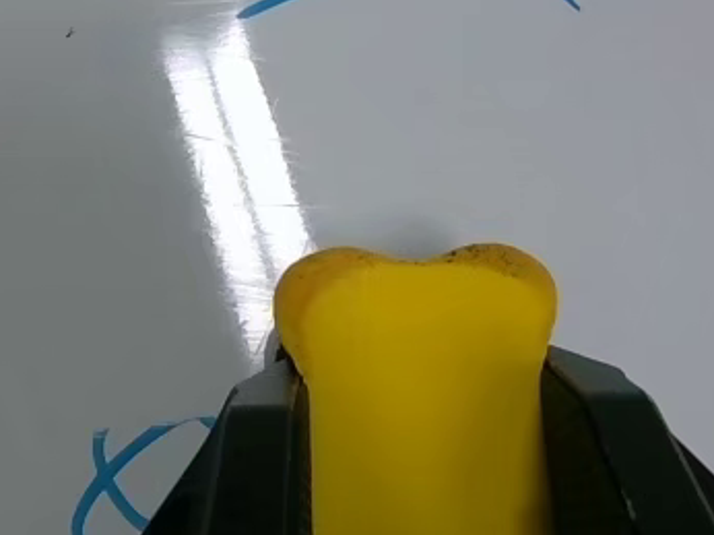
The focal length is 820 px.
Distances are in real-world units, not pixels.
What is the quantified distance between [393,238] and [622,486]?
0.059 m

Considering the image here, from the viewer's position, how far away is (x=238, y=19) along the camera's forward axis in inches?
4.98

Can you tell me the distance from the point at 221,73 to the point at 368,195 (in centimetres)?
2.9

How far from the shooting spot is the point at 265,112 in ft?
0.404

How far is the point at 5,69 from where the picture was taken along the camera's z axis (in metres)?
0.117

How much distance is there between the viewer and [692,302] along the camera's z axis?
126 millimetres

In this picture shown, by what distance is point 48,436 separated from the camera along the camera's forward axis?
0.105 meters

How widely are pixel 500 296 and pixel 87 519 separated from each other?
60mm

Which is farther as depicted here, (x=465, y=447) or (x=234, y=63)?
(x=234, y=63)

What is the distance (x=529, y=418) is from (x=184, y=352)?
0.048m

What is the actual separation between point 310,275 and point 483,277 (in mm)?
20

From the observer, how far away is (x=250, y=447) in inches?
3.00

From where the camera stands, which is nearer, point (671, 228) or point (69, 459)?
point (69, 459)

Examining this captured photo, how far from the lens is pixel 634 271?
12.6cm

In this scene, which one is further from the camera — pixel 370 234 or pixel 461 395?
pixel 370 234

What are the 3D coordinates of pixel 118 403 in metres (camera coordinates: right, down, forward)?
(-0.032, 0.018, 0.108)

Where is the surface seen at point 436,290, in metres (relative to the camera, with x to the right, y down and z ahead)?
(0.009, 0.003, 0.095)

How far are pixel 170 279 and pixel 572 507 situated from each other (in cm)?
6.2

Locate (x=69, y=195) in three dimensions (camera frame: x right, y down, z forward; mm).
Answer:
(-41, -10, 114)

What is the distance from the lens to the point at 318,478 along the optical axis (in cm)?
8.5

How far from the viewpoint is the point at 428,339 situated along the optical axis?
0.303 ft
